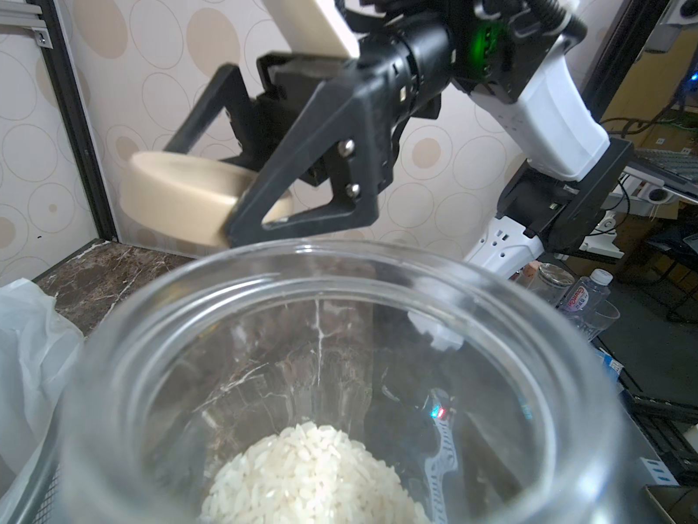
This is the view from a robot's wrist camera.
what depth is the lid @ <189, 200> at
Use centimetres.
11.3
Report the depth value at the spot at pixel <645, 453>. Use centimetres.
51.8
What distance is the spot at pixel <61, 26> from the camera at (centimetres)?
53.9
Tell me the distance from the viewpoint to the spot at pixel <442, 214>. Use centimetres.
69.9
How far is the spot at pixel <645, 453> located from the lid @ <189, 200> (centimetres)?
76.4
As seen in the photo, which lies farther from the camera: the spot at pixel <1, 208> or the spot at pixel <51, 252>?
spot at pixel <51, 252>
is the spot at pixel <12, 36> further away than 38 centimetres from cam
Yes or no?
Yes
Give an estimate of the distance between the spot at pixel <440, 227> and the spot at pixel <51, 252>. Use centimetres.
90.5
